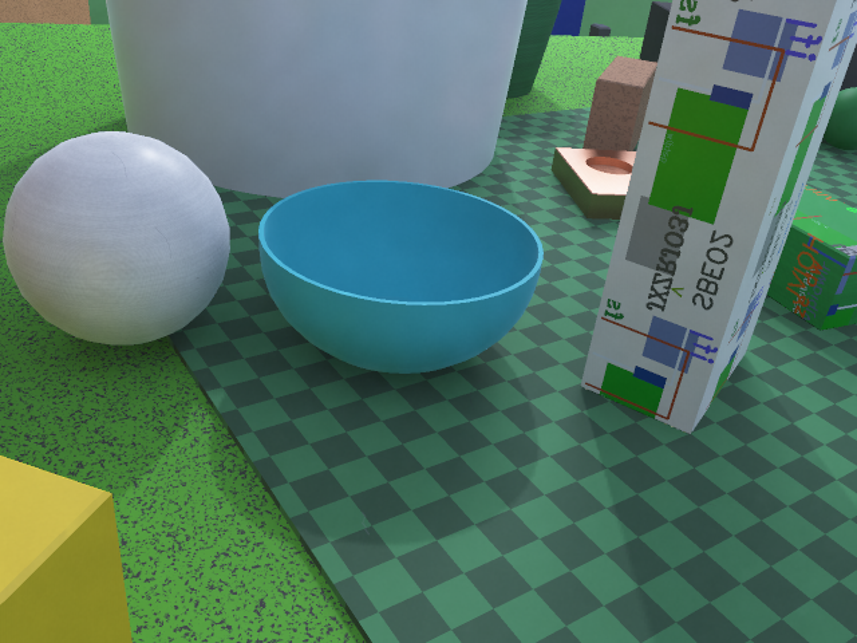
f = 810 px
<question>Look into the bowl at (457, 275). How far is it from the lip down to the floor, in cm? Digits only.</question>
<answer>3.7</answer>
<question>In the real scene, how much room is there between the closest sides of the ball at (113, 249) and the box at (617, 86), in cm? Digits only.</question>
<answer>25.7</answer>
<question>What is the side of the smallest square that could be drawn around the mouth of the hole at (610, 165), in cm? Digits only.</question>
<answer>2.6</answer>
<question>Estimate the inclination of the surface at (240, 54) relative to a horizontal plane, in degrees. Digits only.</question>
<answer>86</answer>
